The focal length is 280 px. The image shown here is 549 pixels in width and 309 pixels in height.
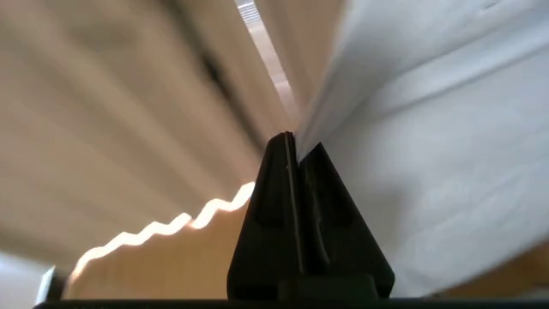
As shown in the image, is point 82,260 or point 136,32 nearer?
point 136,32

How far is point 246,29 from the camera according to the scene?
2.022 feet

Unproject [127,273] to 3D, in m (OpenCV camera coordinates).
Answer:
(-0.643, 0.535, 1.230)

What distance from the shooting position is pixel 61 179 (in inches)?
32.39

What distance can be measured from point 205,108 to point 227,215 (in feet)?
1.881

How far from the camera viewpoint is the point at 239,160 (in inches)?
36.76

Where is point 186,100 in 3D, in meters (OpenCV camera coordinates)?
(-0.219, -0.136, 0.717)

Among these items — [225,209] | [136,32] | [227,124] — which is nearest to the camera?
[136,32]

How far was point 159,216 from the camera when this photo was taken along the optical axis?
1.074 m

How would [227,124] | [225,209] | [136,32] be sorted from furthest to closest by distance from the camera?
[225,209], [227,124], [136,32]

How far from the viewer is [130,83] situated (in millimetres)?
650

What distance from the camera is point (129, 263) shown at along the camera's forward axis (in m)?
1.257

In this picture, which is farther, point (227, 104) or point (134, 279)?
point (134, 279)

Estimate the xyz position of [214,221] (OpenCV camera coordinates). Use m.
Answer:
(-0.244, 0.289, 1.195)

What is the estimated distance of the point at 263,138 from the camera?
894 mm

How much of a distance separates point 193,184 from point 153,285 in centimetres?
53.6

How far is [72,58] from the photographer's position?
0.575 metres

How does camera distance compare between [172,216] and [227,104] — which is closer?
[227,104]

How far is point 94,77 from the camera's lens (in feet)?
2.020

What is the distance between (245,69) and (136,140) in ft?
1.185

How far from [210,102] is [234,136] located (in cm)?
15.0

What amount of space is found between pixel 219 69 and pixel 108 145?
1.258 feet

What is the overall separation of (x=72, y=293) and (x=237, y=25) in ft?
4.654
